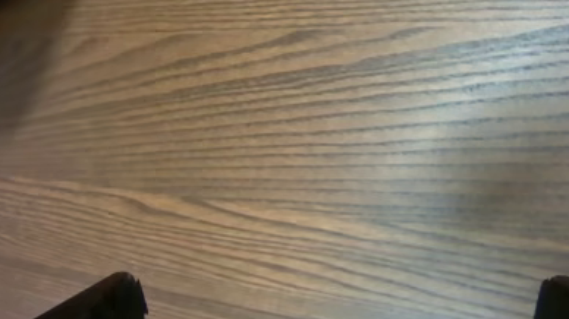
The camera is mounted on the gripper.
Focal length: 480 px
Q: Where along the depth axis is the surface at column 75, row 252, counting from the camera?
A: 41.8 cm.
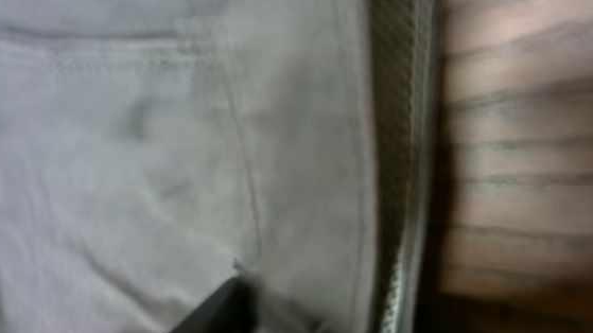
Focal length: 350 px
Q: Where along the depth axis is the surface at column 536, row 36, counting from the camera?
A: 6.8 cm.
